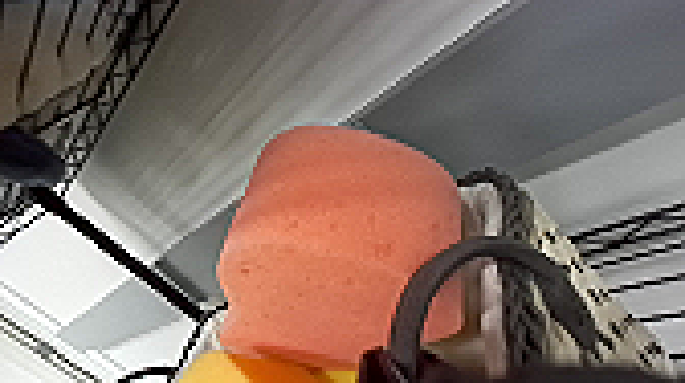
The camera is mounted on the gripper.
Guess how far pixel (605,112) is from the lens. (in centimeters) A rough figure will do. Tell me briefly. Seen from the camera, pixel (605,112) lies at a depth of 26 cm.
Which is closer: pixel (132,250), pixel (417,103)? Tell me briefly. For pixel (132,250) versus pixel (417,103), closer to the camera is pixel (417,103).
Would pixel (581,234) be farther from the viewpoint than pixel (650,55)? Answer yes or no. Yes.
